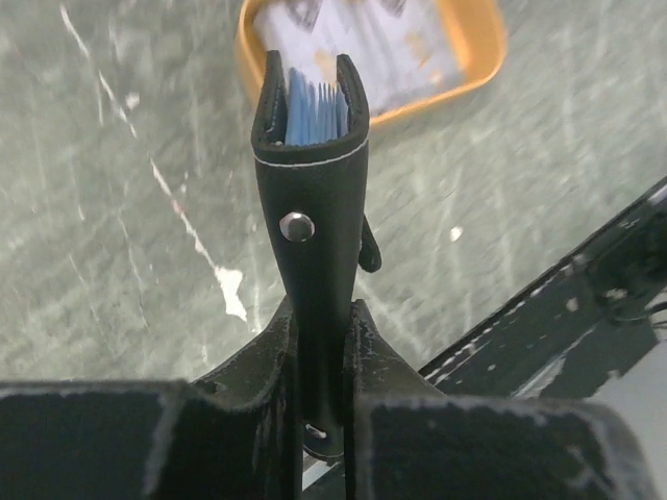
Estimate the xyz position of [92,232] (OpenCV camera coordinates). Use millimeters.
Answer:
(-141, -10, 268)

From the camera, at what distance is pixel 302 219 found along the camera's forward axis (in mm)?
85

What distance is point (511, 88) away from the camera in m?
0.378

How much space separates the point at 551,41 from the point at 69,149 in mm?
397

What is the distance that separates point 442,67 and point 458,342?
0.215 metres

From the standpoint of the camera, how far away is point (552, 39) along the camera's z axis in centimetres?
39.8

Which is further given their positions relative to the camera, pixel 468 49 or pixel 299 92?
pixel 468 49

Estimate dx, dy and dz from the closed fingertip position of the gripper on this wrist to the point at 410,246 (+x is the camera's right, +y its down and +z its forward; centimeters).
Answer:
(5.8, -2.1, 18.8)

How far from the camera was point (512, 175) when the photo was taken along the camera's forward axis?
37.4cm

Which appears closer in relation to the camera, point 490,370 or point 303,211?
point 303,211

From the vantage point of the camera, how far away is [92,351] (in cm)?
26.4

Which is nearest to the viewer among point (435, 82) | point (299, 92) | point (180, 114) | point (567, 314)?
point (299, 92)

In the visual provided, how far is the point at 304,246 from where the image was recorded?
8.9 centimetres

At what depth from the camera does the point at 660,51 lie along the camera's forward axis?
449 mm

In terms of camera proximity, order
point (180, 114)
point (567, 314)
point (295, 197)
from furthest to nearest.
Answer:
point (567, 314)
point (180, 114)
point (295, 197)

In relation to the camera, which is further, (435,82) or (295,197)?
(435,82)

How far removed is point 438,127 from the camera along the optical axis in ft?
1.153

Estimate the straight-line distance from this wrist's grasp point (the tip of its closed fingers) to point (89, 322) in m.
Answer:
0.184

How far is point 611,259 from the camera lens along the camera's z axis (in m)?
0.396

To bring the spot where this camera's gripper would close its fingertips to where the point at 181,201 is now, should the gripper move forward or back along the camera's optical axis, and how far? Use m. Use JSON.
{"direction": "forward", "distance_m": 0.136}

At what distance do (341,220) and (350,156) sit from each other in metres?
0.013

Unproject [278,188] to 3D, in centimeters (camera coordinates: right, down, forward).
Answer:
(-1.0, -1.1, 8.3)

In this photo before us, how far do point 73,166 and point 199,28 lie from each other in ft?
0.387

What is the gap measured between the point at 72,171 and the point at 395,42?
23.3cm

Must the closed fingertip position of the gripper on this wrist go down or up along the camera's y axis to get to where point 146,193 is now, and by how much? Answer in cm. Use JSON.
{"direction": "up", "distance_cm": 5.3}

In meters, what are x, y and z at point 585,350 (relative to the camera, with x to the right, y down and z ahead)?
(0.223, 0.089, 0.386)

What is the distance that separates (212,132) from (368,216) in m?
0.120
